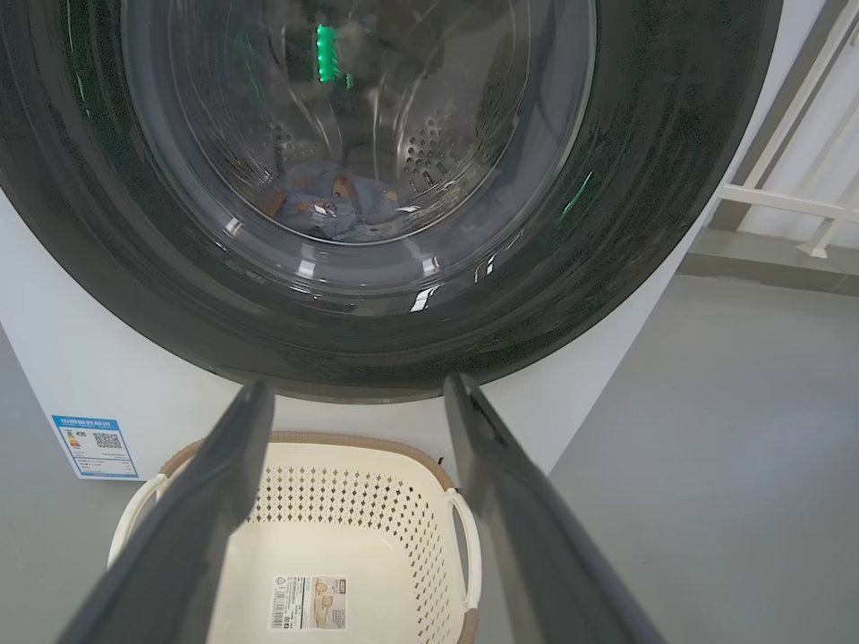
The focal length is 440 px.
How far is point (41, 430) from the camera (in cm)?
58.4
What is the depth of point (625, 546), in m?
0.558
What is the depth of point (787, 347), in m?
1.013
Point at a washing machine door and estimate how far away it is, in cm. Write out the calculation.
Position in the image: (69, 224)
Edges: (11, 201), (706, 201)
Apparent size = 706 - 11 = 695 px
Actual size ≈ 46.9 cm
Depth = focal length * actual size / apparent size = 440 * 46.9 / 695 = 29.7 cm
